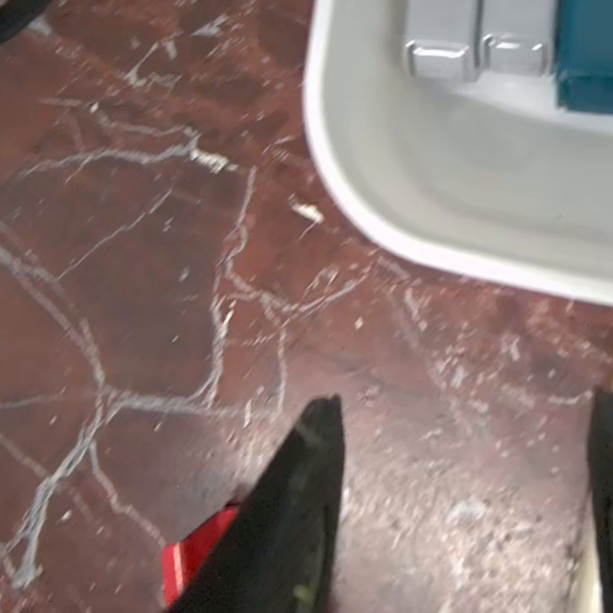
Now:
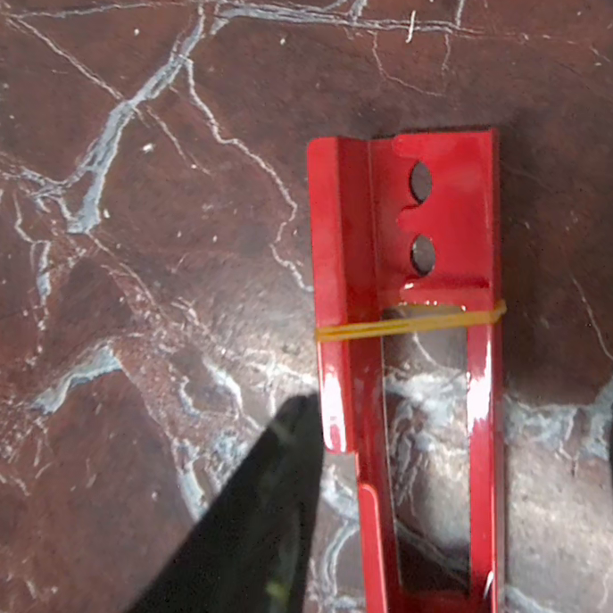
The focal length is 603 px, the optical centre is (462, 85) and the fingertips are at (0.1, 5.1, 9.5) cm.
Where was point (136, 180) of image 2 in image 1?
[59, 542]
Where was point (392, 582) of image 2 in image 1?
out of view
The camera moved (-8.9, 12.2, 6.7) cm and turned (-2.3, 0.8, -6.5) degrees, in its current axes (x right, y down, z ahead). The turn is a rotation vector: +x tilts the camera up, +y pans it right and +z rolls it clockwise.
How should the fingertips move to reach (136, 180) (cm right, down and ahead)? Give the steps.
Same point in image 1: (59, 542)
Lens distortion: small, but non-square pixels can throw off triangulation
Depth by eye ≈ 19.2 cm
Right of the camera ≈ -10.4 cm
Down from the camera ≈ 2.8 cm
Offset = (right, down, depth) − fingertips = (-10.4, 2.8, 19.2) − (0.1, 5.1, 9.5) = (-10.5, -2.3, 9.7) cm
If I closed now, would that point be between the fingertips? no
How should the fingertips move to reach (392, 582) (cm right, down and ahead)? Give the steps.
Same point in image 1: out of view, so can't triangulate
Depth by eye ≈ 15.1 cm
Right of the camera ≈ -1.8 cm
Down from the camera ≈ 11.7 cm
Offset = (right, down, depth) − fingertips = (-1.8, 11.7, 15.1) − (0.1, 5.1, 9.5) = (-1.9, 6.6, 5.6) cm
If I closed now, would that point be between the fingertips? no
